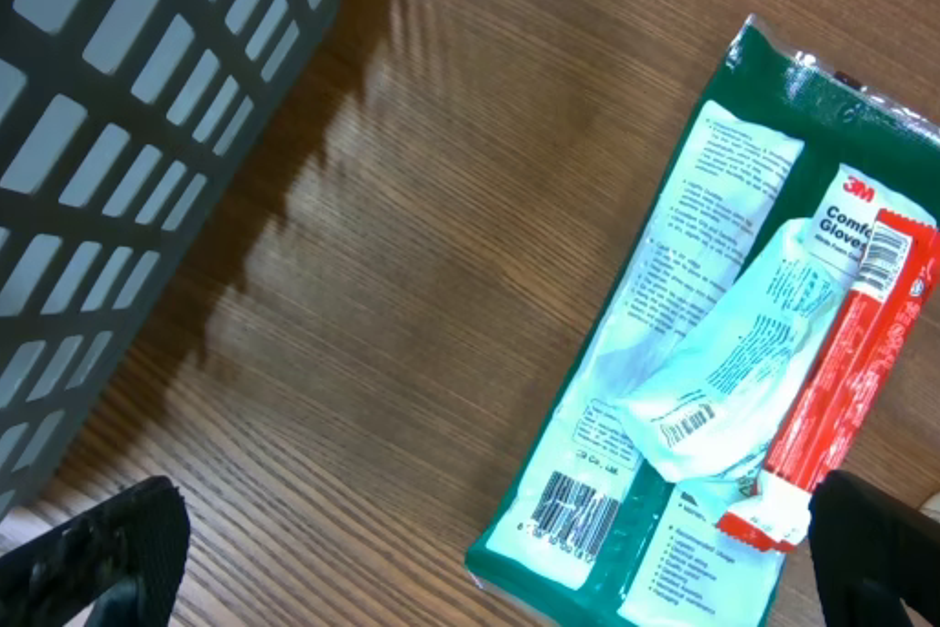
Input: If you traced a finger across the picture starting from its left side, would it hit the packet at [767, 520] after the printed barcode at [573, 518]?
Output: Yes
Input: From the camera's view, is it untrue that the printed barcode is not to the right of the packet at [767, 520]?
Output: No
